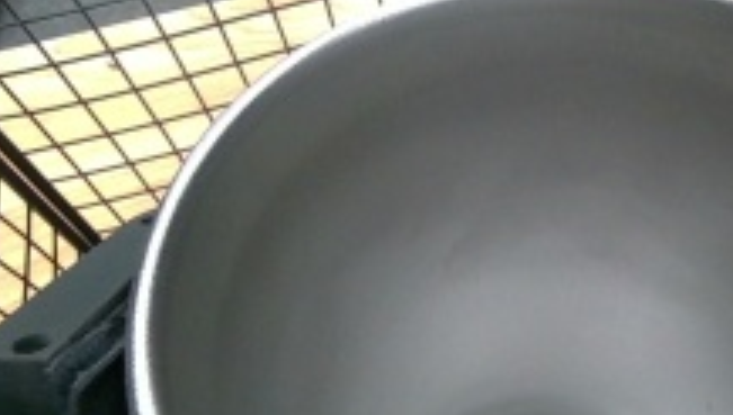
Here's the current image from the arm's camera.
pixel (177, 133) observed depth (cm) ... 29.0
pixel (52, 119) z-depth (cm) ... 30.6
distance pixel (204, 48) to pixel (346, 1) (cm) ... 6.1
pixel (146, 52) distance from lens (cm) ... 32.0
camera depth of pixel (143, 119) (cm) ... 29.7
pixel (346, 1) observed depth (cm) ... 31.7
